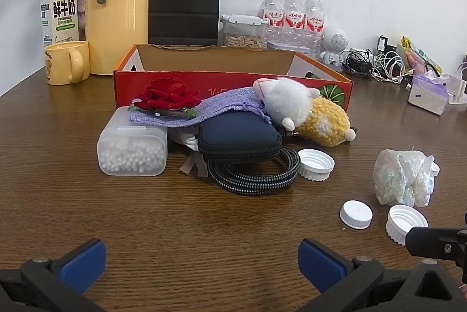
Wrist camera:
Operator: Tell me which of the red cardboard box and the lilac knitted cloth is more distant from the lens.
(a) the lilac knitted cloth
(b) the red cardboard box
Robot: b
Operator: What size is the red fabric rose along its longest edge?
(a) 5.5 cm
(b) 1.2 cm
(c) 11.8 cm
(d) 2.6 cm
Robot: a
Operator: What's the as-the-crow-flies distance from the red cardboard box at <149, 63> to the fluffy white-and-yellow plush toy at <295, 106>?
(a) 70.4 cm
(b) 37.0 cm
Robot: b
